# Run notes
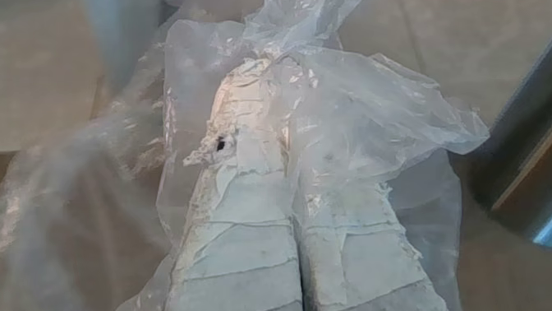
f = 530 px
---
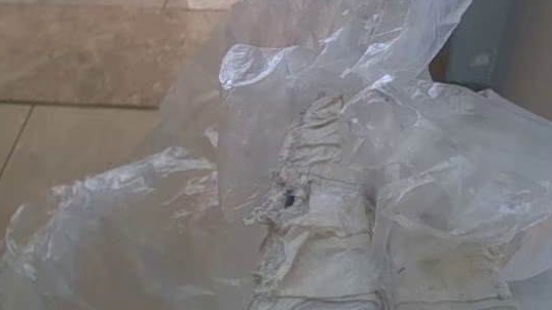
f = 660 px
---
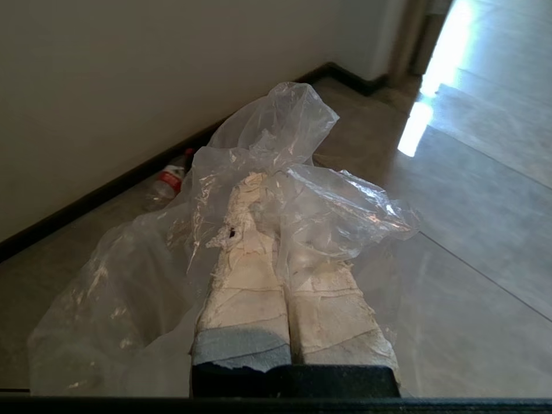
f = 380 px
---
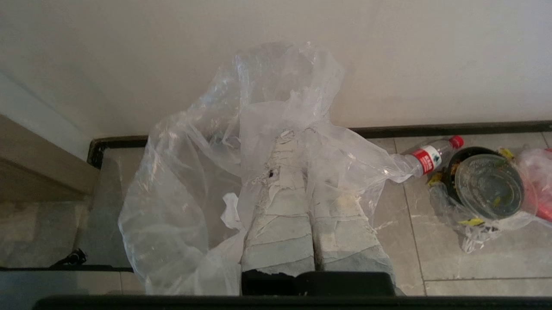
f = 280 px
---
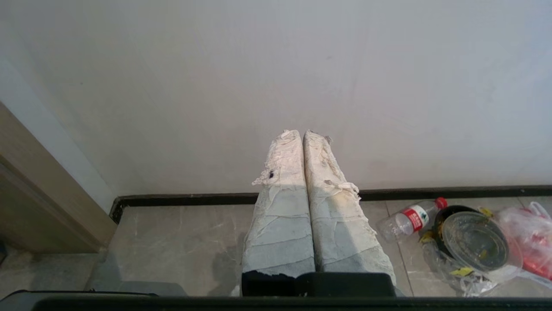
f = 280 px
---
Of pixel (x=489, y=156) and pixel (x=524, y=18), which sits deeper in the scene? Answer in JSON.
{"result": "pixel (x=489, y=156)"}
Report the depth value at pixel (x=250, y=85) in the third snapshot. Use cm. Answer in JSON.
{"result_cm": 109.2}
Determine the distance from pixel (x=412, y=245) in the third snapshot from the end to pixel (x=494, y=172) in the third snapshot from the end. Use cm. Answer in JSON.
{"result_cm": 37.3}
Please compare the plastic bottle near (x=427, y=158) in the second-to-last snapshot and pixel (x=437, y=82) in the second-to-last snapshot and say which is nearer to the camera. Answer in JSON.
{"result": "pixel (x=437, y=82) in the second-to-last snapshot"}
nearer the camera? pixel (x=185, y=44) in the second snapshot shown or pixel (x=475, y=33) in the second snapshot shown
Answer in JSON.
{"result": "pixel (x=475, y=33) in the second snapshot shown"}
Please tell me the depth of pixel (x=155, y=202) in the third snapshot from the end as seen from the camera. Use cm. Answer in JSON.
{"result_cm": 93.3}
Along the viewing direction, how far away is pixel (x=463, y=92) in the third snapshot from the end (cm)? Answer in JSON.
{"result_cm": 130.4}
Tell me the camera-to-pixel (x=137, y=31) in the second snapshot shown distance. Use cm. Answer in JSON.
{"result_cm": 115.8}
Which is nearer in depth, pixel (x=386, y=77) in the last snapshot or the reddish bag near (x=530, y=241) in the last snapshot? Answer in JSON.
{"result": "pixel (x=386, y=77) in the last snapshot"}
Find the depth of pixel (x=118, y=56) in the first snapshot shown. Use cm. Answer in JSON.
{"result_cm": 72.4}
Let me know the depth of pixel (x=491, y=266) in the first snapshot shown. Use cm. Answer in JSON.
{"result_cm": 80.0}
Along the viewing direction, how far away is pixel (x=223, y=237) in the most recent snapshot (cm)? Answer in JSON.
{"result_cm": 78.4}
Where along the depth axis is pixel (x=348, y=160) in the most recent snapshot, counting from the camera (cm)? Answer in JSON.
{"result_cm": 73.1}
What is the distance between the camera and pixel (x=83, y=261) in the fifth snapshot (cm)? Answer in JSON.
{"result_cm": 74.7}
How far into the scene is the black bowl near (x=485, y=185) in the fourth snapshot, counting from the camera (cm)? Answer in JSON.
{"result_cm": 63.6}
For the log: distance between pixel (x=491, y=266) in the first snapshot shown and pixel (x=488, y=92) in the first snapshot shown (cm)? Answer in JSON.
{"result_cm": 34.9}
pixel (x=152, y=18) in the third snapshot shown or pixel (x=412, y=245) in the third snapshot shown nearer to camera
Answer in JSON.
{"result": "pixel (x=152, y=18) in the third snapshot shown"}
